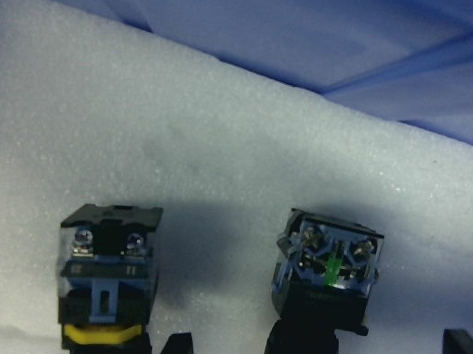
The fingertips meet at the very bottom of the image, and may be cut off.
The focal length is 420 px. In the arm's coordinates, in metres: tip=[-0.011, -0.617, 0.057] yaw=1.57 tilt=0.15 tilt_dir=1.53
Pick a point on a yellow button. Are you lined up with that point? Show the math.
Yellow button: at (318, 290)
Spot straight below the gripper: (314, 341)
Error right in the picture ≈ 0.002 m
Error up in the picture ≈ 0.020 m
Picture right, in the arm's axes = (cos(yaw), sin(yaw)) = (cos(1.57), sin(1.57)) = (0.001, 1.000)
Picture up, in the arm's axes = (-sin(yaw), cos(yaw)) = (-1.000, 0.001)
Move = error right × picture right + error up × picture up = 0.002 × (0.001, 1.000) + 0.020 × (-1.000, 0.001) = (-0.020, 0.002) m
New position = tip + move = (-0.011, -0.617) + (-0.020, 0.002) = (-0.031, -0.615) m
Length of the move = √((-0.020)² + 0.002²) = 0.02010 m
Lined up (within 0.02 m)? 0.02010 ≥ 0.02, so no
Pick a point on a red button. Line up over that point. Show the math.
Red button: at (108, 299)
Spot straight below the gripper: (314, 341)
Error right in the picture ≈ -0.071 m
Error up in the picture ≈ 0.026 m
Picture right, in the arm's axes = (cos(yaw), sin(yaw)) = (cos(1.57), sin(1.57)) = (0.001, 1.000)
Picture up, in the arm's axes = (-sin(yaw), cos(yaw)) = (-1.000, 0.001)
Move = error right × picture right + error up × picture up = -0.071 × (0.001, 1.000) + 0.026 × (-1.000, 0.001) = (-0.026, -0.071) m
New position = tip + move = (-0.011, -0.617) + (-0.026, -0.071) = (-0.037, -0.688) m
Length of the move = √((-0.026)² + (-0.071)²) = 0.076 m
Lined up to begin with (within 0.02 m)? 0.076 ≥ 0.02, so no
